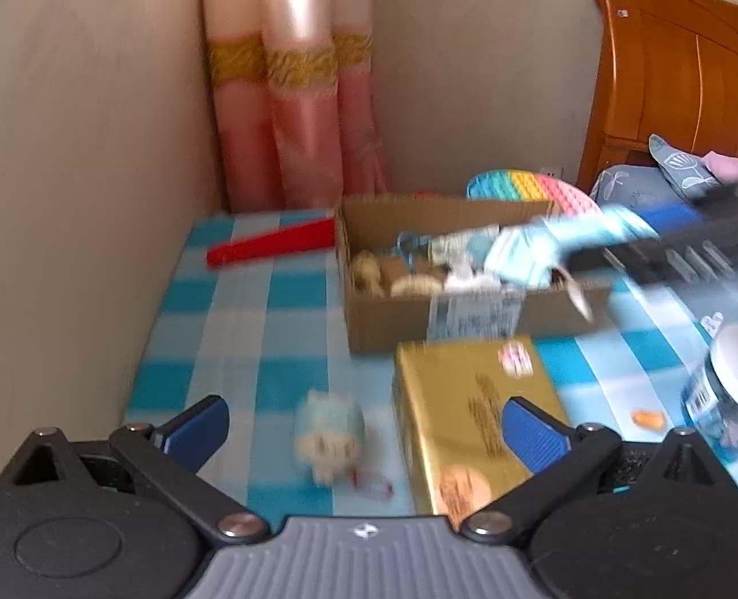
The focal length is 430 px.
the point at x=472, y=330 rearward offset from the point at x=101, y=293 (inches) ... 2
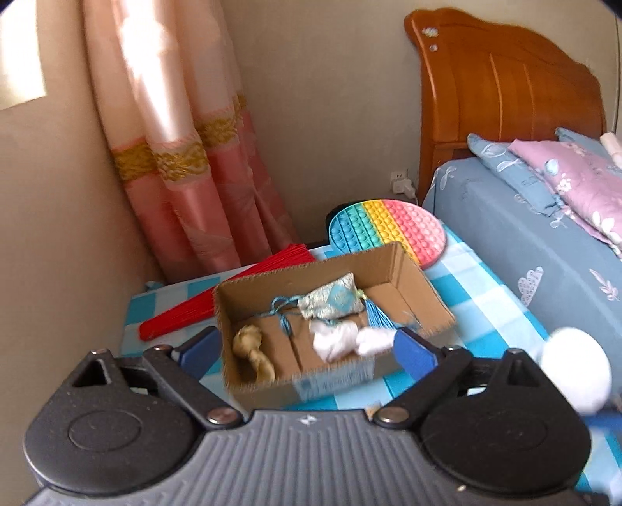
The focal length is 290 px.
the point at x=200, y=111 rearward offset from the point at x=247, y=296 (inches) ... 4
